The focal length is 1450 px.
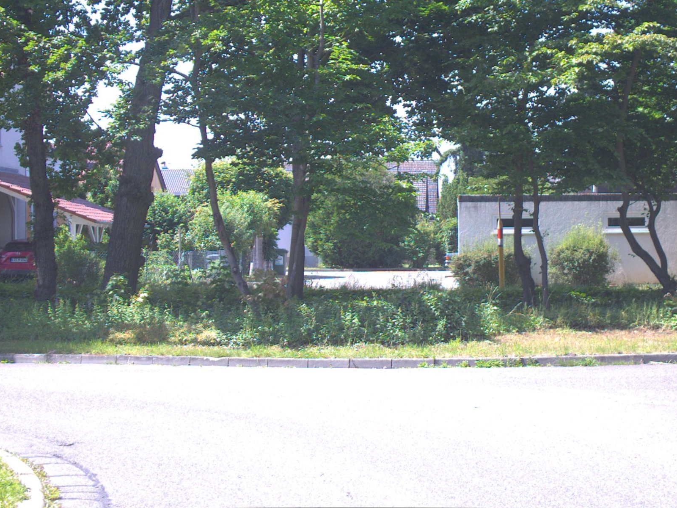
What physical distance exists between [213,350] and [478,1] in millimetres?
9502

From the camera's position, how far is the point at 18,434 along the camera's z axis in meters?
11.1

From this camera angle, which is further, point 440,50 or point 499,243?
point 499,243

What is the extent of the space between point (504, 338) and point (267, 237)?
33.6 metres

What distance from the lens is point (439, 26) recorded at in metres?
26.6

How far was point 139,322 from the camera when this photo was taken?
20303 millimetres

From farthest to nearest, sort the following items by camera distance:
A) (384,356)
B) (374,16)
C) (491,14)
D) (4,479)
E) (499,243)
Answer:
(499,243) → (491,14) → (374,16) → (384,356) → (4,479)

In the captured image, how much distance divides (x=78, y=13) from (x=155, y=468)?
16982 mm

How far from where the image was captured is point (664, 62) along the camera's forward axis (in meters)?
22.9

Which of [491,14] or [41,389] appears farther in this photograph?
[491,14]

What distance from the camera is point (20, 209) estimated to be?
157 feet

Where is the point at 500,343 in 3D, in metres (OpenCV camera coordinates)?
(2.09, 1.14, 18.61)

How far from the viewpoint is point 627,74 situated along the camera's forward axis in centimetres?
2514

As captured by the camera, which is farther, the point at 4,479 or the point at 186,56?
the point at 186,56

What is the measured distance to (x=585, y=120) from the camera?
2281 centimetres

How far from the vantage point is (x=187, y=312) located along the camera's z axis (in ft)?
78.5

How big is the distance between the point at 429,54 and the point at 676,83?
4610mm

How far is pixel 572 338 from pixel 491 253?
58.0 ft

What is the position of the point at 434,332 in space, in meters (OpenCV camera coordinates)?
(1.24, 1.01, 18.67)

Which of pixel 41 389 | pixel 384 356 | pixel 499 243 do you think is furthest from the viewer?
pixel 499 243

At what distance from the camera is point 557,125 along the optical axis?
73.6 feet

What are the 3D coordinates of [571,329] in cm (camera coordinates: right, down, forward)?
(317, 102, 1971)

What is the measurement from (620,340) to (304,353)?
163 inches
